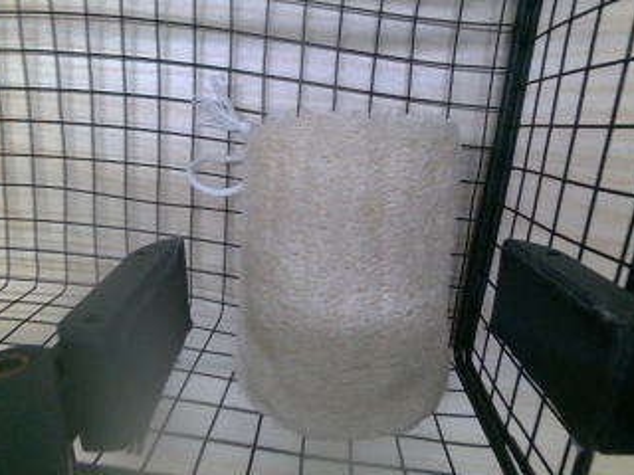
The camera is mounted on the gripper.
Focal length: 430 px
Query: quick one: x, y, z of the pale loofah sponge from the camera in centimetres? axes x right, y down, z forward.
Result: (1.1, -0.8, 9.7)
